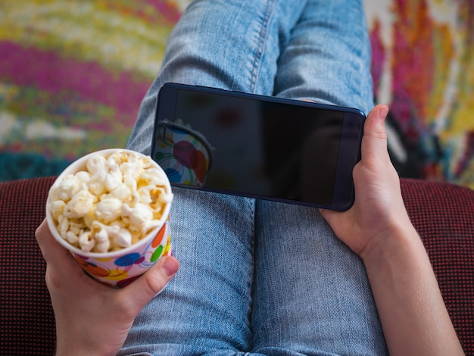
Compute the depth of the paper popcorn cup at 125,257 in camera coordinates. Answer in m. around 0.375 m
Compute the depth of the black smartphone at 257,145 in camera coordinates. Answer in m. around 0.492 m
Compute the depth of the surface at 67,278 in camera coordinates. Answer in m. around 0.408 m
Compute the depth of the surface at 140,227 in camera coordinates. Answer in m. around 0.370 m
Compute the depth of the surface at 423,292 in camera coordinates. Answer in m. around 0.446 m
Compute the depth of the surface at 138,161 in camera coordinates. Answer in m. around 0.390 m
